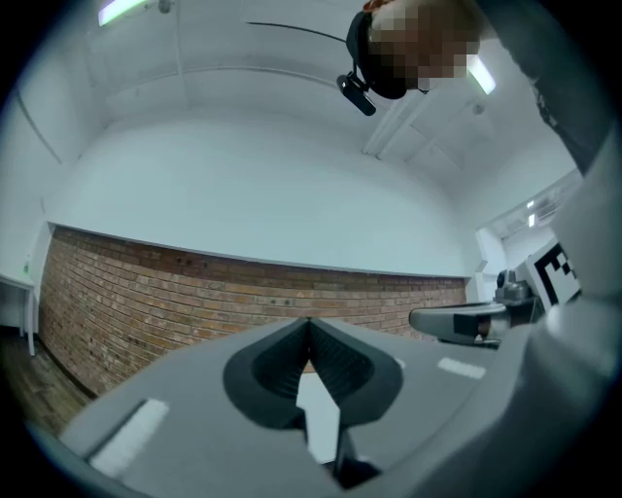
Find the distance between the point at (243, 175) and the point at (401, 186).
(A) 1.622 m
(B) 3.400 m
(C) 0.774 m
A

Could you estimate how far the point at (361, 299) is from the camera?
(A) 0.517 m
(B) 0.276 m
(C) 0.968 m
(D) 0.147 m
C

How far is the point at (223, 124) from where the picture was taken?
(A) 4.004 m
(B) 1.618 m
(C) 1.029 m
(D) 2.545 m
C

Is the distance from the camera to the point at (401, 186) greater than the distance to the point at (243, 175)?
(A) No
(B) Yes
B

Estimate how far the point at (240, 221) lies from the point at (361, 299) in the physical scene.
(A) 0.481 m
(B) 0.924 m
B

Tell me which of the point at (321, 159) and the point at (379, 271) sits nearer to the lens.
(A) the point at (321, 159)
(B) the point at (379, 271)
B

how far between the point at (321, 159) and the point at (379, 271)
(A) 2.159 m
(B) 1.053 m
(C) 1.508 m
B

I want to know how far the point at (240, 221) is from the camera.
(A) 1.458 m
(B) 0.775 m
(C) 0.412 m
B

